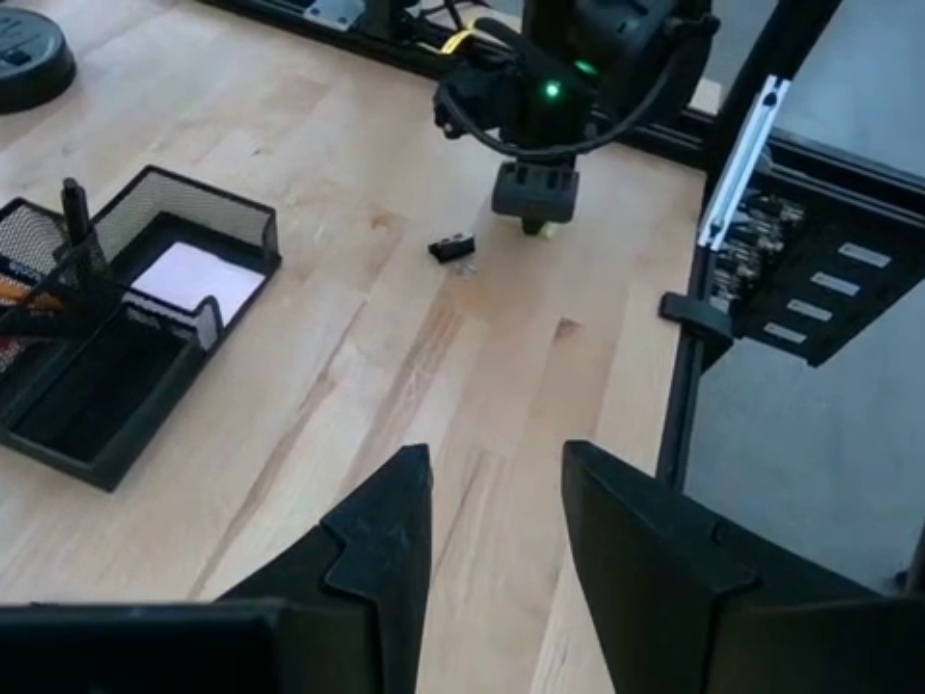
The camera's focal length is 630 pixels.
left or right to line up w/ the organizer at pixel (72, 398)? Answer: Left.
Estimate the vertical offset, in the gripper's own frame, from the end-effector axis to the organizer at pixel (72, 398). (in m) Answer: Move 0.100 metres down.
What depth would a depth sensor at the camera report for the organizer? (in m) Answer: The depth is 0.381 metres.
